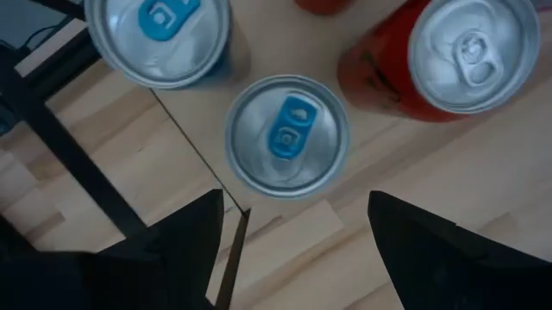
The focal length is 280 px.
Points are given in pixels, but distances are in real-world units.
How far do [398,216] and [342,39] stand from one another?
0.603ft

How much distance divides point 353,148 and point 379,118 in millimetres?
41

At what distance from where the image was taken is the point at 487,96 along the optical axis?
0.12m

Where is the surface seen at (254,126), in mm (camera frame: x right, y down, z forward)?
(-9, -13, 112)

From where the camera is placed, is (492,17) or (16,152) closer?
(492,17)

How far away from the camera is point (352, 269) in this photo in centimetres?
32.8

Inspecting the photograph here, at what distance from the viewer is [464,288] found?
0.06 m

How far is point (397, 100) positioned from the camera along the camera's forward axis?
136 mm

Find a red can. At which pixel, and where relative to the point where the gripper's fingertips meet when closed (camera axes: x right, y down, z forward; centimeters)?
(448, 59), offset (6.2, -6.0, 0.6)

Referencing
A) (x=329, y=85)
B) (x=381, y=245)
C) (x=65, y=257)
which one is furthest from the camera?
(x=329, y=85)

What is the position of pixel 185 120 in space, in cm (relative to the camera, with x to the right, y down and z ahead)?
(-8.0, -3.2, 24.2)

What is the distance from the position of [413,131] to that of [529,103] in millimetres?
122

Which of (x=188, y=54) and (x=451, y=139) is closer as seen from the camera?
(x=188, y=54)

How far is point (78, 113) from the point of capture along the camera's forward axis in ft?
0.94

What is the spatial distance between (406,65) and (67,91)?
315 millimetres

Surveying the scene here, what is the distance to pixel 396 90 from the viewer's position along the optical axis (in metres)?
0.13

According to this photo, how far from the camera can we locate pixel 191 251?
0.07m

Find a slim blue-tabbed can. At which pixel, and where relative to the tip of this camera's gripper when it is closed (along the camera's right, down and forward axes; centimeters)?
(287, 136), offset (-0.6, -2.8, 0.2)

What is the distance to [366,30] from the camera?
228mm
